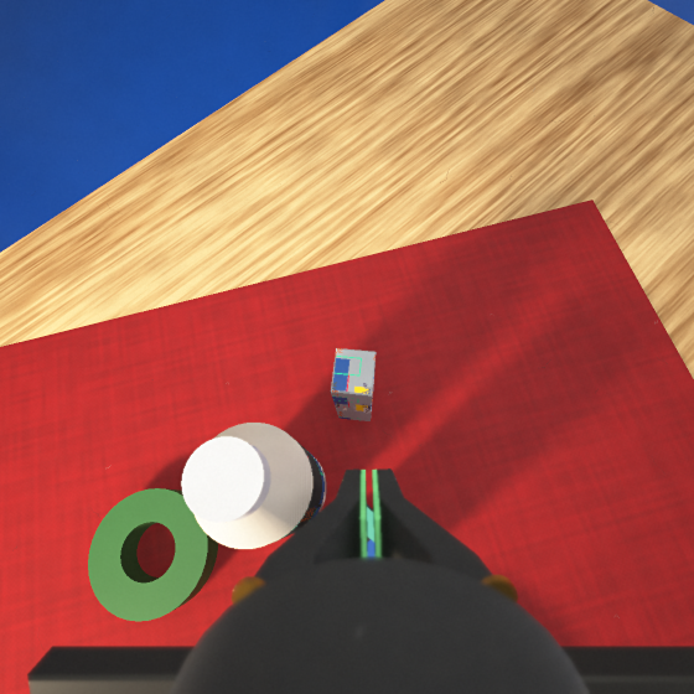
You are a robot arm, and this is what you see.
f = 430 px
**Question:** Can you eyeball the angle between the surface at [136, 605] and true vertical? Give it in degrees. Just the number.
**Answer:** 90

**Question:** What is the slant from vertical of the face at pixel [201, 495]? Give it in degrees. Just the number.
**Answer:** 90

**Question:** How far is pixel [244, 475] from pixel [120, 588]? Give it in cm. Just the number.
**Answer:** 15.3

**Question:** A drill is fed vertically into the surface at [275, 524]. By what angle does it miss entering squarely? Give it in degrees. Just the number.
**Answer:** 61

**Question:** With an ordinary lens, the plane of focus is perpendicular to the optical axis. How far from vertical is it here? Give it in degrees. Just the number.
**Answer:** 70

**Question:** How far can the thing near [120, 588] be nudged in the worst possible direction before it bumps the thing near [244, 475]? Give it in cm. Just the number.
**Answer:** 2.0

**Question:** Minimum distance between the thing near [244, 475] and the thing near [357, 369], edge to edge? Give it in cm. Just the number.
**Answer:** 2.9

